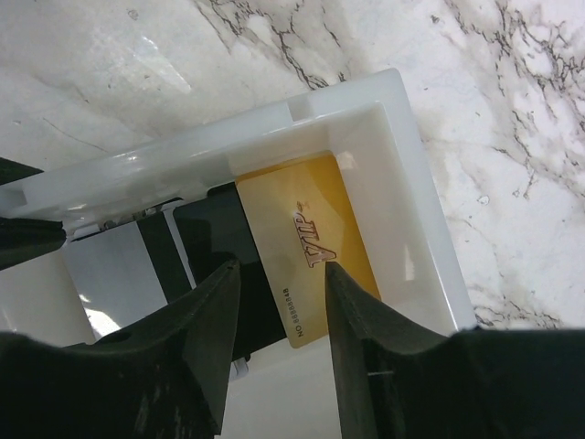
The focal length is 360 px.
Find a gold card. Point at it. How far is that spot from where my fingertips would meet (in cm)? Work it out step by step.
Where the fingertips would meet: at (281, 269), depth ≈ 14.9 cm
Gold card: at (295, 201), depth ≈ 17.5 cm
Forward = object depth - fingertip depth = 17.5 - 14.9 = 2.6 cm
Right of the fingertips ≈ 0.6 cm
Down from the fingertips ≈ -2.9 cm
Distance = √(forward² + right² + down²) = √(2.6² + 0.6² + (-2.9)²) = 3.9 cm
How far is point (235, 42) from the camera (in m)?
0.176
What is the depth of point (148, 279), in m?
0.164
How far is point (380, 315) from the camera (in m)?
0.088
